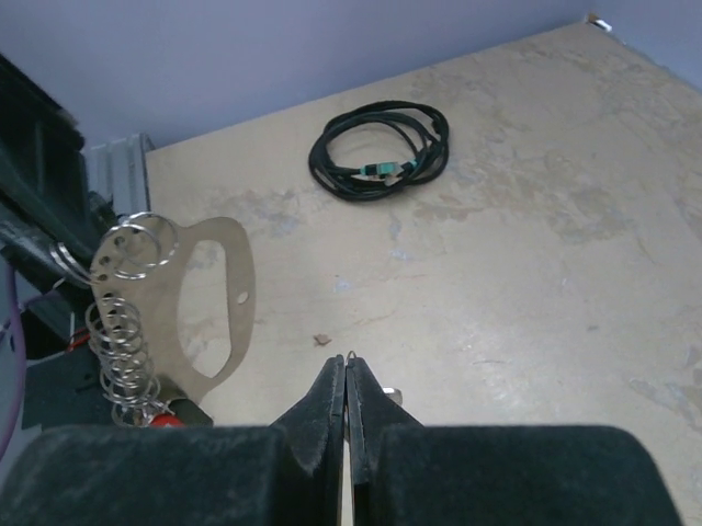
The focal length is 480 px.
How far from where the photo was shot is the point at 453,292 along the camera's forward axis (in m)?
0.458

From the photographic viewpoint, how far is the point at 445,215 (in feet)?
1.716

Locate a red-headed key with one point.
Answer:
[161,418]

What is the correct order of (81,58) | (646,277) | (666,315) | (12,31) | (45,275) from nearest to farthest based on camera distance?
(45,275) → (666,315) → (646,277) → (12,31) → (81,58)

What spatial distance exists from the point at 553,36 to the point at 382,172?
1.438 ft

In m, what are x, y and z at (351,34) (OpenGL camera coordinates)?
(0.001, 0.325, -0.679)

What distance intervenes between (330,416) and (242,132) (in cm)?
64.0

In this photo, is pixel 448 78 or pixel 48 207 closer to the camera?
pixel 48 207

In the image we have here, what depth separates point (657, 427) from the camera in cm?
35.7

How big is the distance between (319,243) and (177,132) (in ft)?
1.079

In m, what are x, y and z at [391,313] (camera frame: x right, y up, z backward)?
(0.038, -0.048, -0.452)

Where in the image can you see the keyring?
(393, 396)

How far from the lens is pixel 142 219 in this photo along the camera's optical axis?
0.191 meters

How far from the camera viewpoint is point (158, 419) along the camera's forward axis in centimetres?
23.1

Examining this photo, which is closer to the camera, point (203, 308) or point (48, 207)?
point (48, 207)

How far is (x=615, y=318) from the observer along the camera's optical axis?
0.420m

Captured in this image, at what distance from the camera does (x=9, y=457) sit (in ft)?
1.308

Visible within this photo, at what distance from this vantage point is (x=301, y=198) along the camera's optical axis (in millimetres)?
570

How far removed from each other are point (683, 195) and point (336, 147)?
400 millimetres
